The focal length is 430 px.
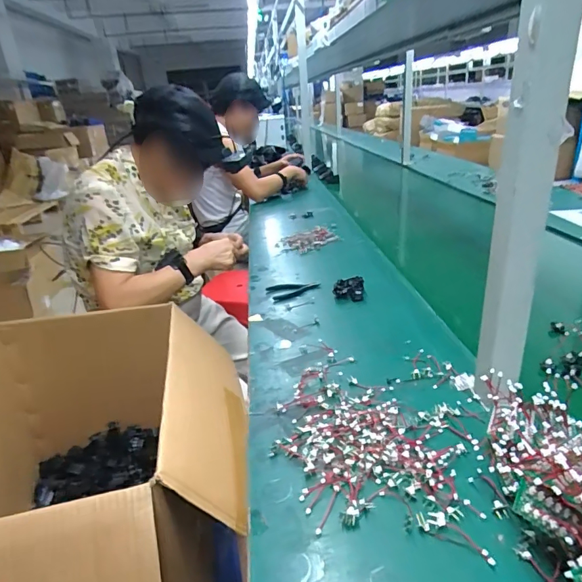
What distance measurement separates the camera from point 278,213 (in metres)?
1.568

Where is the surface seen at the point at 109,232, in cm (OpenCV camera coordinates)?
(-39.9, -12.9, 95.0)

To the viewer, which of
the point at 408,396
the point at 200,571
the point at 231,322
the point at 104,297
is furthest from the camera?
the point at 231,322

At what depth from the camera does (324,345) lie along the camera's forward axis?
723mm

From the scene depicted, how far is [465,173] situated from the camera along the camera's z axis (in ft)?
5.999

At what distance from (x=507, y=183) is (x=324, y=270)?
0.607 m

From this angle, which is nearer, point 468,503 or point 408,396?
point 468,503

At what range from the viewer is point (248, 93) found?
171.8 cm

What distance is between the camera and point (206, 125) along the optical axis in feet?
3.221

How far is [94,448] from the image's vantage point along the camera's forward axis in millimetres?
986

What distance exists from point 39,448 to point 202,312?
54.9 cm

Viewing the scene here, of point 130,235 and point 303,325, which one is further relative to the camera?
point 130,235

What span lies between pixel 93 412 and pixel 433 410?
795 millimetres

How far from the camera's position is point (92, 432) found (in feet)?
3.360

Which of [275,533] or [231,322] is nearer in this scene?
[275,533]

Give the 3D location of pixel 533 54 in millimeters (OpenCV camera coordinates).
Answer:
(216, -211, 385)

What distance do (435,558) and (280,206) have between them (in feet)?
4.555

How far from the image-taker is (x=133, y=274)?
0.970m

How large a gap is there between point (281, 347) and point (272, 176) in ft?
3.953

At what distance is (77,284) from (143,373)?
32.4 cm

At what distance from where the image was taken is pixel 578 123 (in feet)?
6.233

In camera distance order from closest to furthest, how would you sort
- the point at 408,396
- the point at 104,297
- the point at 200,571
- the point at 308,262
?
the point at 408,396 → the point at 200,571 → the point at 104,297 → the point at 308,262

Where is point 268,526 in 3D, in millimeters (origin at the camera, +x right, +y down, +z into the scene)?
(-22, 234, 430)
